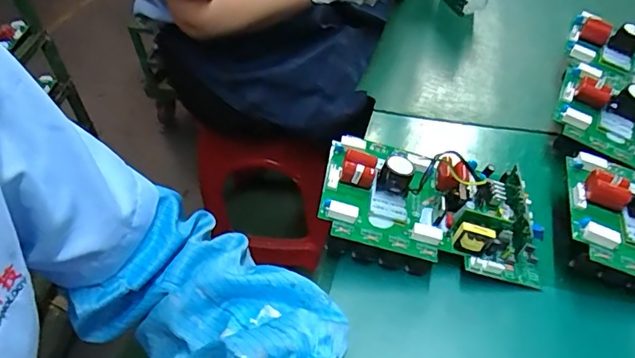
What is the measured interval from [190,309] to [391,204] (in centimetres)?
17.1

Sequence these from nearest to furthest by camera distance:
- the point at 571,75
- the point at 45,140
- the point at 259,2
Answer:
the point at 45,140 → the point at 571,75 → the point at 259,2

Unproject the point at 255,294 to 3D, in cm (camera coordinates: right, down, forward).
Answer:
(-4.3, 7.9, 32.9)

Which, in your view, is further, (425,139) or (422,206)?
(425,139)

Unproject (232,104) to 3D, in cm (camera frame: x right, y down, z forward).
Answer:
(-14.6, -12.8, 82.7)

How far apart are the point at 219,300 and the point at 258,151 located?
0.625m

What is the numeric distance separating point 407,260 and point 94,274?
0.230 meters

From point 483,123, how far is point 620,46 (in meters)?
0.179

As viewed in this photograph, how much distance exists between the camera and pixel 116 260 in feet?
1.129

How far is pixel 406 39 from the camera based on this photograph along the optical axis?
0.629m

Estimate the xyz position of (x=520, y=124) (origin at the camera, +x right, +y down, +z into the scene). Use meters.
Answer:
(0.213, -0.058, 0.503)

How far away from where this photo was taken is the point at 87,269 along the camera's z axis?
1.093 feet

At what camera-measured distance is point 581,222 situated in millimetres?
346

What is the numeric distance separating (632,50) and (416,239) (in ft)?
1.195

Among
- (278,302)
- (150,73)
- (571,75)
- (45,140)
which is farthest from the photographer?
(150,73)

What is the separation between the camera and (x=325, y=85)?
78.9 cm

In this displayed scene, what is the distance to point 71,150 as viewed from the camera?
30.8 cm

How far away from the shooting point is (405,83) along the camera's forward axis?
1.885ft

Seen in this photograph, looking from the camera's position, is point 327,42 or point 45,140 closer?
point 45,140

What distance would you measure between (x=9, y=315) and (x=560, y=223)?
15.97 inches

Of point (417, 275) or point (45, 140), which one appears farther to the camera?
point (417, 275)

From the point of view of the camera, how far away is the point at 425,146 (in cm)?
52.5

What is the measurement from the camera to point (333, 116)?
2.597ft
